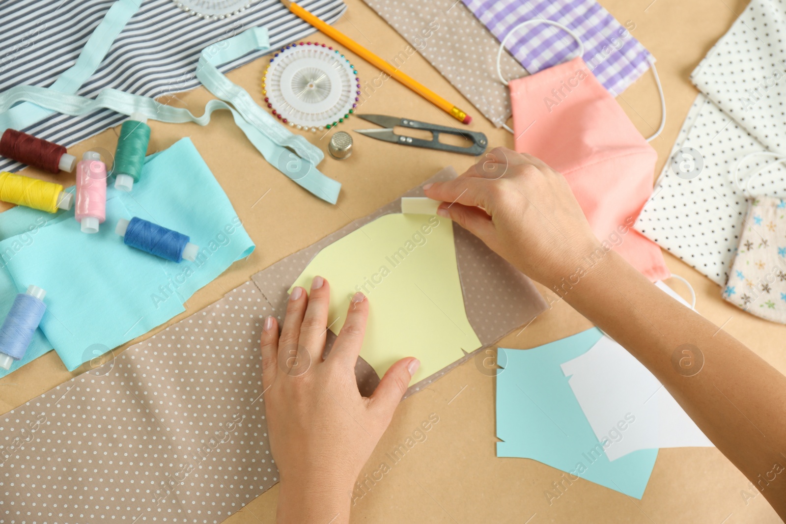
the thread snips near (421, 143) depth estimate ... 0.52 m
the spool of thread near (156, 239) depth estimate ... 0.46 m
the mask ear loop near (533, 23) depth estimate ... 0.56 m
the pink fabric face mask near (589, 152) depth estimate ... 0.51 m
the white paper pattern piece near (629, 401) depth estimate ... 0.49 m
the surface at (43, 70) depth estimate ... 0.50 m
